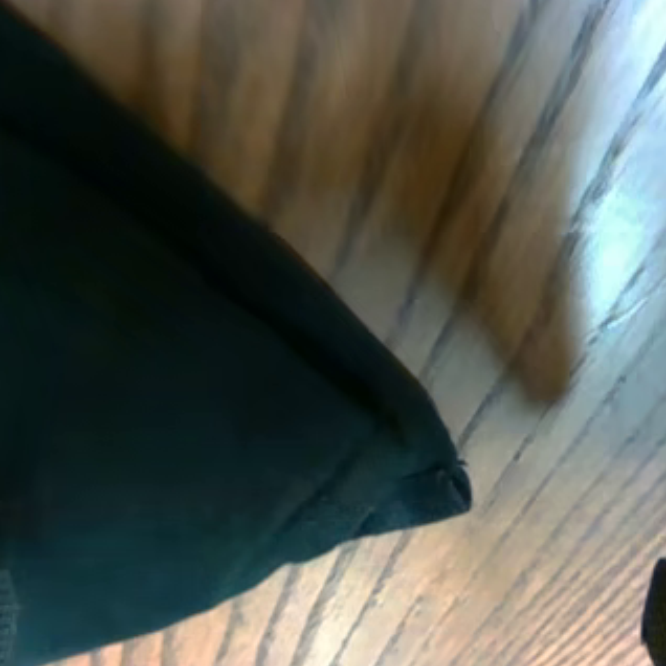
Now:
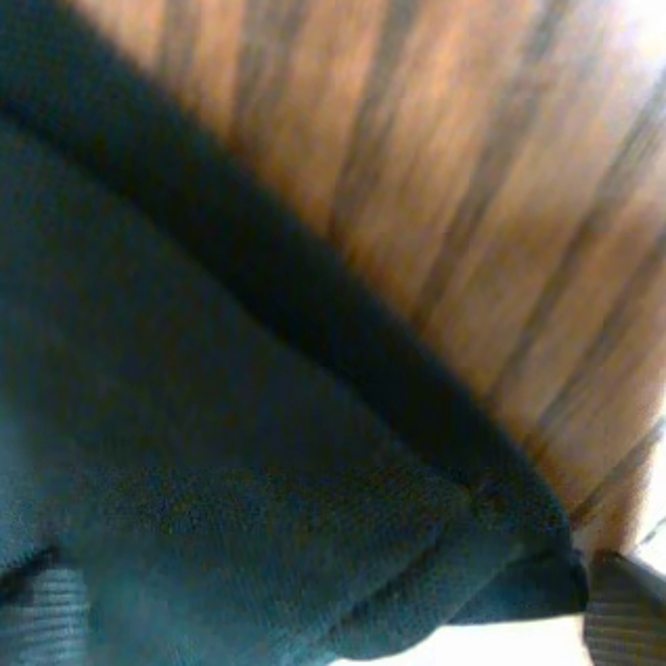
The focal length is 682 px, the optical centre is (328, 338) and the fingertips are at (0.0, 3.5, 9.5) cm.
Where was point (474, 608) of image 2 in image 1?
[377, 518]
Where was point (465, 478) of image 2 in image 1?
[371, 402]
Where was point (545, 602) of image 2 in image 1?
[434, 509]
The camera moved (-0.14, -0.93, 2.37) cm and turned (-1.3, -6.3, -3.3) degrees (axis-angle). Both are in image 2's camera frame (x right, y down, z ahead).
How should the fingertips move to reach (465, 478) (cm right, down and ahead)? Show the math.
In image 1: (371, 402)
Lens distortion: small
Without the rotation = (371, 402) rotated by (1.3, 6.3, 3.3) degrees = (444, 392)
Parallax in y = 392 - 478 = -86 px
Pixels from centre = 392 - 338 = 54 px
Depth = (focal length * move down - pixels from centre * move ahead) / parallax = (682 * (-0.93) - 54 * 2.37) / (-86) = (-634.26 - 127.98) / (-86) = -762.24 / (-86) = 8.9 cm
Right of the camera = (x - centre x) * depth / focal length = (465 - 328) * 8.9 / 682 = 1.8 cm
Down from the camera = (y - centre y) * depth / focal length = (478 - 338) * 8.9 / 682 = 1.8 cm
From the fingertips = (right, down, depth) - fingertips = (1.8, 1.8, 8.9) - (0.0, 3.5, 9.5) = (1.8, -1.7, -0.6) cm
Would closing now pinch that exact spot? maybe
